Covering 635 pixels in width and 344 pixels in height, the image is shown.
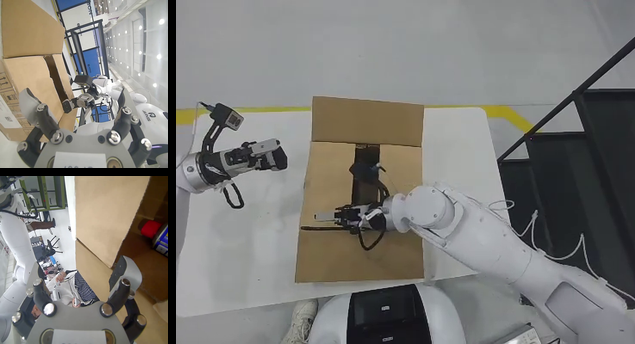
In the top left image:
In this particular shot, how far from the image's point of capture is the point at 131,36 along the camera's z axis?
574.6cm

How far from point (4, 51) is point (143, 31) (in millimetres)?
7085

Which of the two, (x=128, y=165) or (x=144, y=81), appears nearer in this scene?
(x=128, y=165)

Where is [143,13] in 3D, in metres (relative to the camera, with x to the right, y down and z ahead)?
(3.807, -4.527, 4.361)

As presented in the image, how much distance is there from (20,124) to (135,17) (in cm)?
778.7

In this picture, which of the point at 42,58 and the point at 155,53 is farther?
the point at 155,53

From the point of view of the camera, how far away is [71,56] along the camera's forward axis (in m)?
3.102

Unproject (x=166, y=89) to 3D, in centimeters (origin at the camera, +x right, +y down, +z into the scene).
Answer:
(464.2, 31.9, 387.6)

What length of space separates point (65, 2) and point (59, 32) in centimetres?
303.0

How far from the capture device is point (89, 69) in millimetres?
3174

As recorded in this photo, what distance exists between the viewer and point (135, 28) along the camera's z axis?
5.244 metres

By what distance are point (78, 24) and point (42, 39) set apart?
2.919 m

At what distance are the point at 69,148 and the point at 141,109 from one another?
1.739 ft

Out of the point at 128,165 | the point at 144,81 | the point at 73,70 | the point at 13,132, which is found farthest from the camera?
the point at 144,81

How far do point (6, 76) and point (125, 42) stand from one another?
817.7 centimetres

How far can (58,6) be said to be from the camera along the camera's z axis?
228.4 centimetres

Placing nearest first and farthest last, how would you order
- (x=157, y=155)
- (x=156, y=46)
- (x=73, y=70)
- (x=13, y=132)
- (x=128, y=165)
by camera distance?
(x=128, y=165) → (x=13, y=132) → (x=157, y=155) → (x=73, y=70) → (x=156, y=46)

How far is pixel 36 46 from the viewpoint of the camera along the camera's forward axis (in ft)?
0.673

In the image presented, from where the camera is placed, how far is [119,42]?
7.219m

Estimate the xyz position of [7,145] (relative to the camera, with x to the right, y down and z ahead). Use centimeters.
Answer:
(-24.2, 19.4, 21.2)

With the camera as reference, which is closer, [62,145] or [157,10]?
[62,145]

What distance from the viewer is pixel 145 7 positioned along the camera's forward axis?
412.1 centimetres

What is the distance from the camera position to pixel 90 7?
7.347ft
